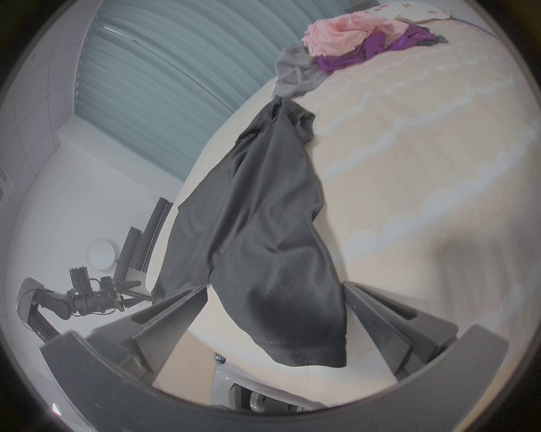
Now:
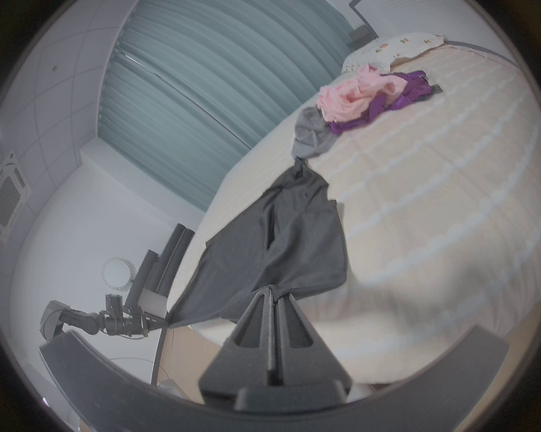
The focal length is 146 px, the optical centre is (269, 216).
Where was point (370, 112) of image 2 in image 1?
[367, 50]
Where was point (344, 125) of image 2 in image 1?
[336, 63]
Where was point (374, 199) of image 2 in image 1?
[380, 118]
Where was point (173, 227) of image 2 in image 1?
[155, 201]
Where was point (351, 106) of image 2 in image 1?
[342, 35]
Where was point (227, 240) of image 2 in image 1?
[195, 201]
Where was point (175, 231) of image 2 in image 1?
[158, 206]
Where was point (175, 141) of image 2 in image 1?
[155, 109]
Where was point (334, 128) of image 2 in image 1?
[323, 64]
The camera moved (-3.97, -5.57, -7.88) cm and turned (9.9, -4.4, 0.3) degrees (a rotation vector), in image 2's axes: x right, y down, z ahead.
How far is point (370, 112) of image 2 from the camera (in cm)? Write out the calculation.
Same point in image 1: (367, 50)
Lens distortion: too large to triangulate
Depth by eye ≈ 27.3 cm
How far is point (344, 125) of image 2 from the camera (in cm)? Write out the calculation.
Same point in image 1: (336, 63)
Lens distortion: too large to triangulate
Depth by eye ≈ 33.4 cm
